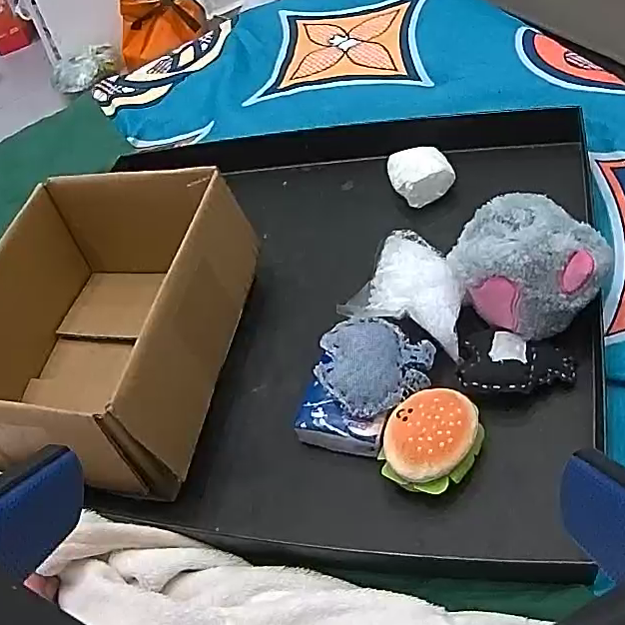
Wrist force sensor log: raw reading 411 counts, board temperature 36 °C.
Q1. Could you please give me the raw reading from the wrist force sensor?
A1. 411 counts

Q2. I'm trying to figure out if the empty cardboard box located at (90, 333) or the burger plush located at (431, 425) is closer to the camera. Which? Reply in plain English.
A2. Weighing the empty cardboard box located at (90, 333) against the burger plush located at (431, 425) for camera distance, the nearer is the burger plush.

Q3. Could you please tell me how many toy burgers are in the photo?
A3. One

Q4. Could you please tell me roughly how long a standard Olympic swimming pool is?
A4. 50 metres

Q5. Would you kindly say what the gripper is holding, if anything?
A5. Nothing

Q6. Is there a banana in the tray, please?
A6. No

Q7. From where this photo was taken, how far away is the black tray located at (300, 513)? Reply in plain English.
A7. From the viewpoint of this photo, the black tray located at (300, 513) is 39.5 centimeters away.

